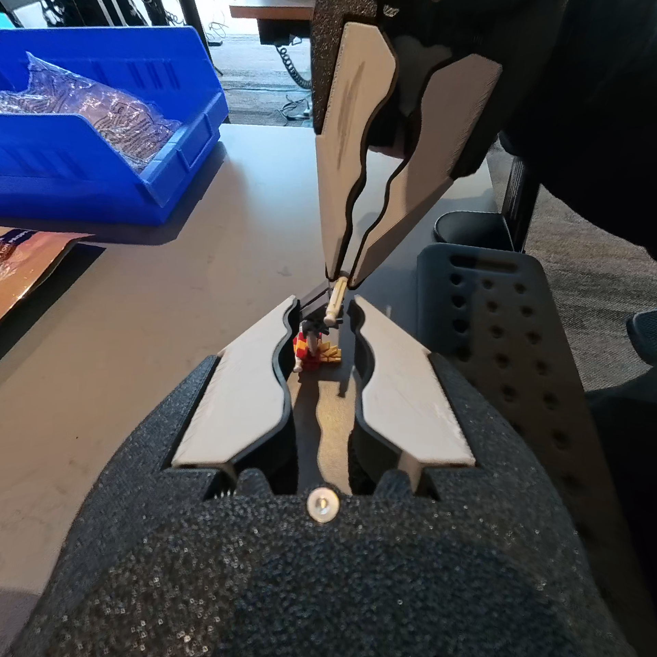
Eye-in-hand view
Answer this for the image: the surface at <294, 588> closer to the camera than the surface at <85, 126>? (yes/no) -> yes
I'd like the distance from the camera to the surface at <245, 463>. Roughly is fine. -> The surface at <245, 463> sits 6 cm from the camera.
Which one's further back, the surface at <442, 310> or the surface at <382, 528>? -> Out of the surface at <442, 310> and the surface at <382, 528>, the one further from the camera is the surface at <442, 310>.
